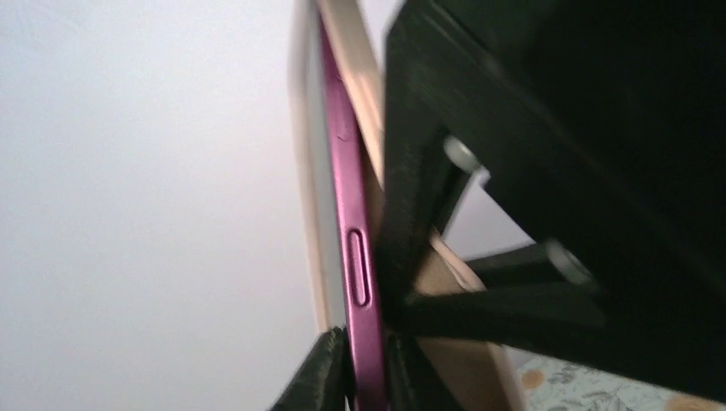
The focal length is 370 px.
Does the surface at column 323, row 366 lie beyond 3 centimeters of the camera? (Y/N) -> Y.
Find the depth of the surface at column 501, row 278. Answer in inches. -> 3.6
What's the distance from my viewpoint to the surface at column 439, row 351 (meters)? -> 0.095
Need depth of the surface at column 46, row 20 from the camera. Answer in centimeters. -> 38.4
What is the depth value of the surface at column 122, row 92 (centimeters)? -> 40.1
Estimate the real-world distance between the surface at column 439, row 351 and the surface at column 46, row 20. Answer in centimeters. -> 51.0
